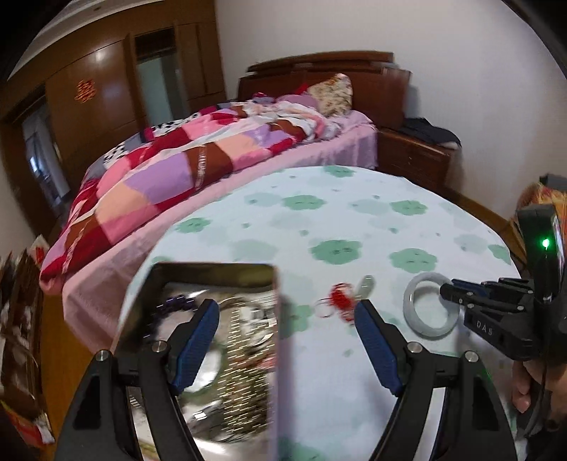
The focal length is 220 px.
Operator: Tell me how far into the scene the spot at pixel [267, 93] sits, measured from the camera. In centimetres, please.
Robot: The estimated depth of the spot at pixel [267, 93] from the camera is 189.2 cm.
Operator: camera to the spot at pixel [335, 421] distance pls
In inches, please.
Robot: The spot at pixel [335, 421] lies at roughly 5.3 in from the camera.
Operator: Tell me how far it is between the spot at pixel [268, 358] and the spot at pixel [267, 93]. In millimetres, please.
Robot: The vector from the spot at pixel [268, 358] to the spot at pixel [267, 93] has a length of 2418 mm.
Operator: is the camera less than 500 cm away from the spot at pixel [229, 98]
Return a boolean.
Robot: True
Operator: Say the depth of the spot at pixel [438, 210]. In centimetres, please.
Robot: The range from the camera to the spot at pixel [438, 210] is 31.5 cm.
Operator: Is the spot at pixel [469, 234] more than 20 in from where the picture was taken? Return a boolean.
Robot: False
